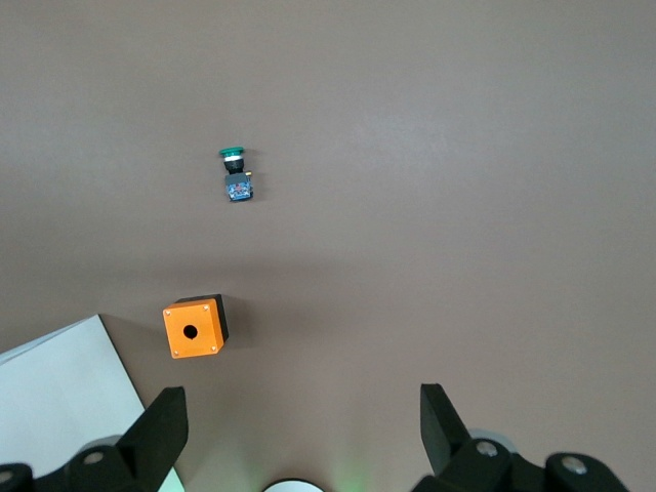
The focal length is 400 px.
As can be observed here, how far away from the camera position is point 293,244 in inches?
24.83

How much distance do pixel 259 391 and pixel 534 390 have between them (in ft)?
1.508

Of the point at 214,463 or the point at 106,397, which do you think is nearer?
the point at 106,397

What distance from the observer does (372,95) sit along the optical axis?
0.594 m

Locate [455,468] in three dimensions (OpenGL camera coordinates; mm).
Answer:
(31, -55, -98)

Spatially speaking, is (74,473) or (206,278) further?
(206,278)

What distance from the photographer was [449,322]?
642mm

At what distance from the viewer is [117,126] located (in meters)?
0.611

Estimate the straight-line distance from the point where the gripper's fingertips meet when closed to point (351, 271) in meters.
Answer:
0.473

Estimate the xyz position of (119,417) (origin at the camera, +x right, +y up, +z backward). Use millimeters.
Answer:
(-326, -263, -606)

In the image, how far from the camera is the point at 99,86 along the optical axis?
0.602m

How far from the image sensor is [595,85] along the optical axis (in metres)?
0.583

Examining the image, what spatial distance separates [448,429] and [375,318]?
53.3 centimetres

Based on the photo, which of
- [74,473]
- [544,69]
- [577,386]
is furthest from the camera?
[577,386]

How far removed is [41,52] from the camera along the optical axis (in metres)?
0.596

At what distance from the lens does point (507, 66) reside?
582mm

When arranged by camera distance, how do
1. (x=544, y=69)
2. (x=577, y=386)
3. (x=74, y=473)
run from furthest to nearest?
1. (x=577, y=386)
2. (x=544, y=69)
3. (x=74, y=473)

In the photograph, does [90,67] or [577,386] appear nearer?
[90,67]

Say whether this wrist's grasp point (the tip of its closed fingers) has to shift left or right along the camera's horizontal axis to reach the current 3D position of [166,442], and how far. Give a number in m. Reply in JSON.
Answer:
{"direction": "left", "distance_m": 0.044}

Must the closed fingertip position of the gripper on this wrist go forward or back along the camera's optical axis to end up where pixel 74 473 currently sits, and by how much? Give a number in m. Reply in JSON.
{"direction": "back", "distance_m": 0.065}

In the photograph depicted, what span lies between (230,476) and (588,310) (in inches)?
26.33

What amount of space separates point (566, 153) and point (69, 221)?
78.8 centimetres

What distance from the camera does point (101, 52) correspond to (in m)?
0.595

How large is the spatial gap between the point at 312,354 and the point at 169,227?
309 mm

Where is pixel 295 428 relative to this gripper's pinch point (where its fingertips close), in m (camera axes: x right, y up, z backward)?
(-0.049, -0.252, -0.514)

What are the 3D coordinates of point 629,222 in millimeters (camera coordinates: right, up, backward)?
(466, 38, -611)

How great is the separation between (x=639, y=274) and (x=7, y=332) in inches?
40.94
